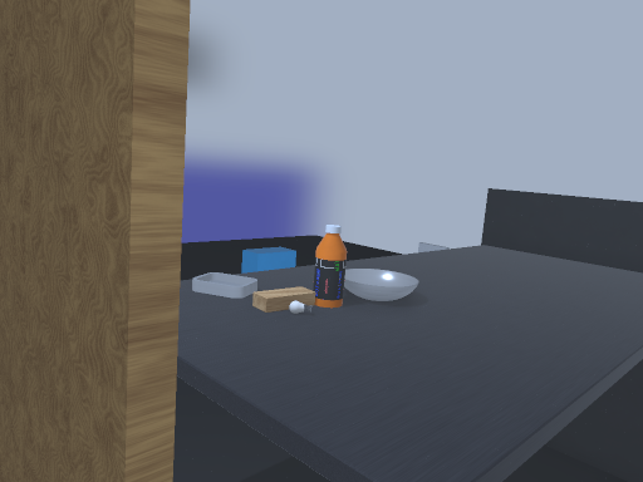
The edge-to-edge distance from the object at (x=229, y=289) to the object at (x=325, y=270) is 0.125 meters.
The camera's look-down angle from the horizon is 8 deg.
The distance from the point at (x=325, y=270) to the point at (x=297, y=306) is 0.099 meters.
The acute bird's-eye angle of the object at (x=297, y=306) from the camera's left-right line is 0 deg.
